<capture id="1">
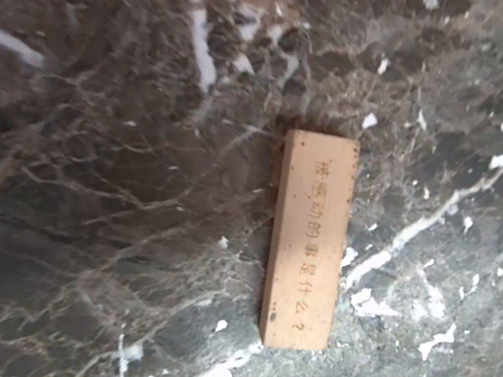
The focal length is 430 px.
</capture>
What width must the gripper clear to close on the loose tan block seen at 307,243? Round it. Maybe 3 cm.
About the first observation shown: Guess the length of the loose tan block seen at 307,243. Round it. Roughly 8 cm.
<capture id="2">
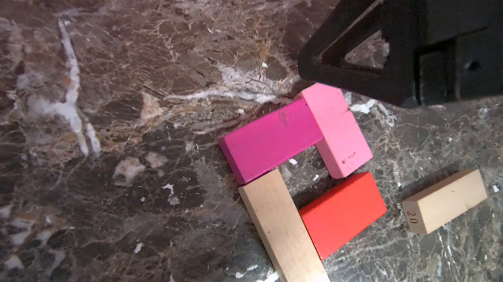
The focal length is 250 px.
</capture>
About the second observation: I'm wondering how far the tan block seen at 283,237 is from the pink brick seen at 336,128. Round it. About 8 cm apart.
